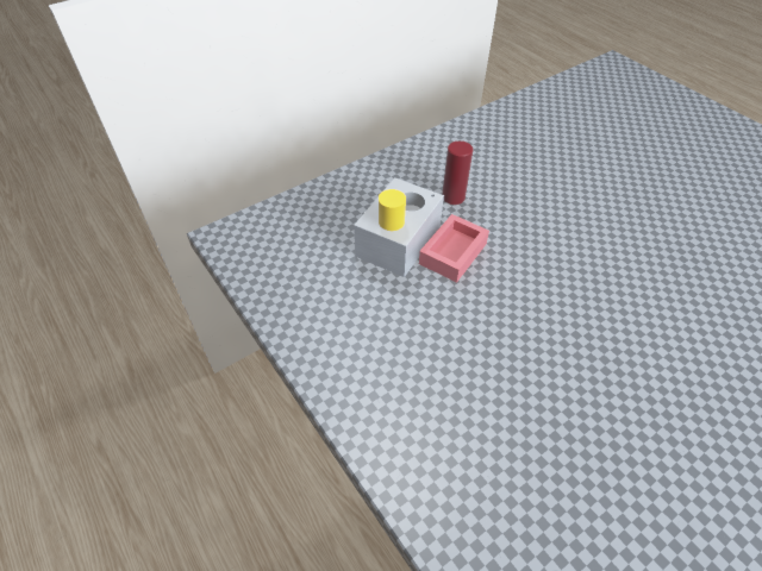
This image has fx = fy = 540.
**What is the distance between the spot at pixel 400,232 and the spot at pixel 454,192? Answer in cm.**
14.1 cm

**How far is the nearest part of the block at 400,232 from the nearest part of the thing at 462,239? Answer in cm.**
0.6 cm

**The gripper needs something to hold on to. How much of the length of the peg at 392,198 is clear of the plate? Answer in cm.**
3.8 cm

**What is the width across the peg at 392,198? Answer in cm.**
3.3 cm

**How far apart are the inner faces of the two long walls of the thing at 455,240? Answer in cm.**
3.9 cm

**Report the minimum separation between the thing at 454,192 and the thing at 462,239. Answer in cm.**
4.5 cm

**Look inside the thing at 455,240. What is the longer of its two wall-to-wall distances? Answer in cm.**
6.5 cm

